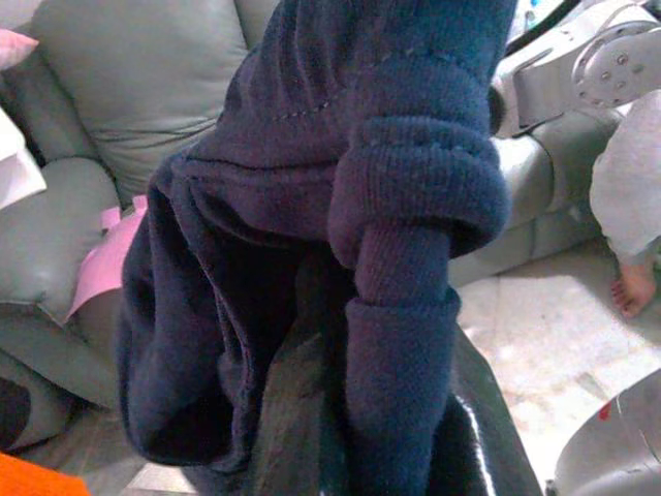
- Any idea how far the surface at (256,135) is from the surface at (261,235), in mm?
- My estimate is 21 millimetres.
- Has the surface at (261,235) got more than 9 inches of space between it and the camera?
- no
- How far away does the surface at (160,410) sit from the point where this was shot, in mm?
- 128 millimetres or so.
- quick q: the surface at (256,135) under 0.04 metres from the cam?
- no
